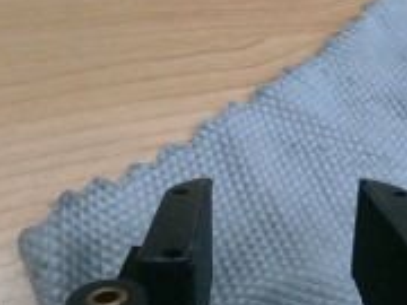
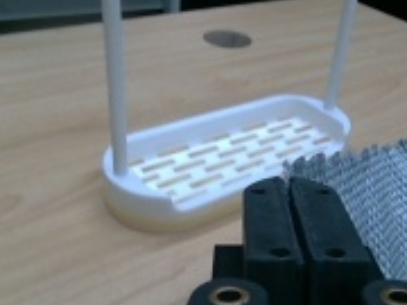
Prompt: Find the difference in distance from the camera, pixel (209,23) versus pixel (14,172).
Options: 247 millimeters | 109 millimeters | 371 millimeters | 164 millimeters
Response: 247 millimeters

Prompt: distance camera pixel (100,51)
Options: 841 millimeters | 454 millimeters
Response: 454 millimeters

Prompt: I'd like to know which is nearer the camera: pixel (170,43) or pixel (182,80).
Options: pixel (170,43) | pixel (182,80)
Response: pixel (182,80)

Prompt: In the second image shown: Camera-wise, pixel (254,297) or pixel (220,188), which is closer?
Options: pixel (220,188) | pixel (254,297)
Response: pixel (254,297)

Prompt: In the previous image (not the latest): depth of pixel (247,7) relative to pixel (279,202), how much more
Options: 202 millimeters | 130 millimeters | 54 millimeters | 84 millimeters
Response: 54 millimeters

